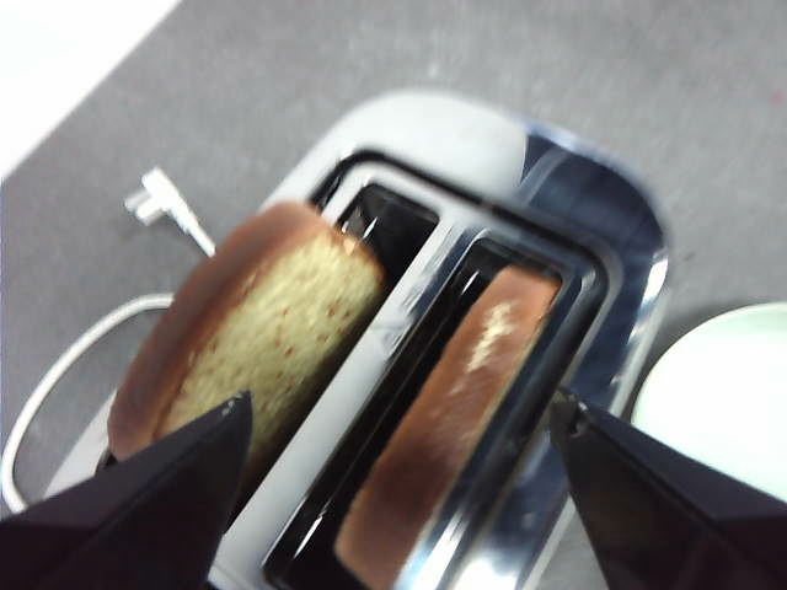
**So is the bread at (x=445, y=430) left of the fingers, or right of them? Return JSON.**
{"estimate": "right"}

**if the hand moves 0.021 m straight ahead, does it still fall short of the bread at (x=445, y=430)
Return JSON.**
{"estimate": false}

